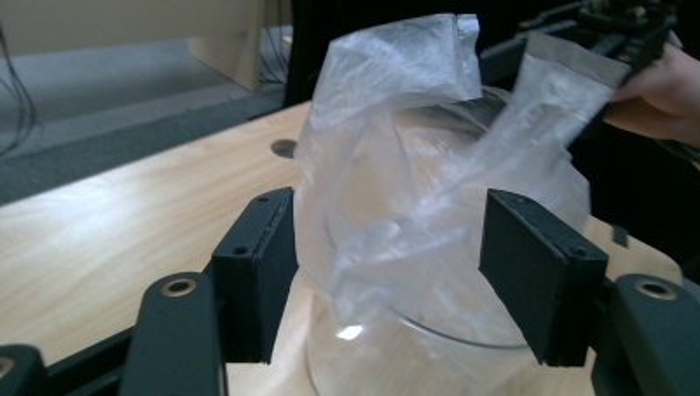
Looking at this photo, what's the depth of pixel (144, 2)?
Approx. 1.449 m
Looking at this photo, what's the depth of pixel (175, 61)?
Approx. 2.193 m
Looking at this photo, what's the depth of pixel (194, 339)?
Approx. 0.055 m
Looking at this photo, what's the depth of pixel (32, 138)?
Approx. 1.433 m
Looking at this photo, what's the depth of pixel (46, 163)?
Approx. 1.348 m
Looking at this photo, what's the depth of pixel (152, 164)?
Approx. 0.458 m
